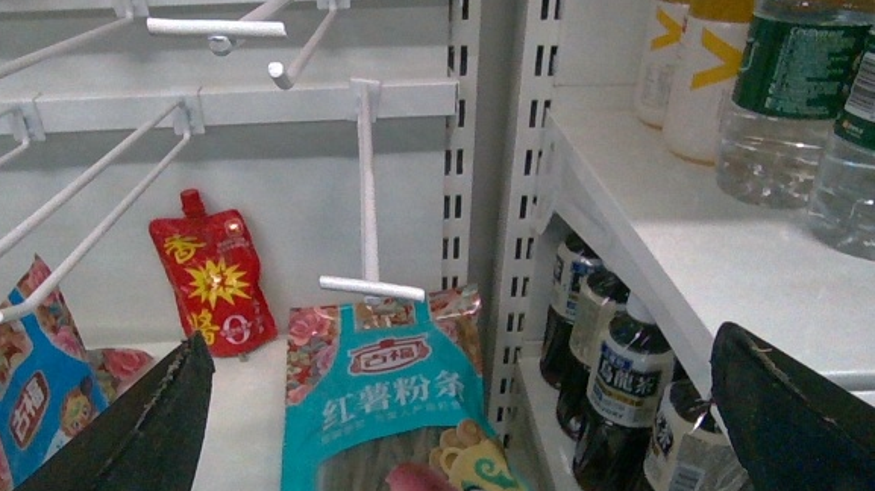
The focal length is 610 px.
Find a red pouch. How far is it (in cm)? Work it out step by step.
Pixel: (213, 265)
Edges: (173, 286), (256, 257)
Span in pixels = √((256 − 173)² + (286 − 257)²) = 88 px
Actual span ≈ 8.6 cm
Distance = focal length × actual span ÷ span in pixels = 610 × 8.6 ÷ 88 = 59.6 cm
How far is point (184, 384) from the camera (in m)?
0.09
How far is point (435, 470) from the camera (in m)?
0.45
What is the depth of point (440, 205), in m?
0.61
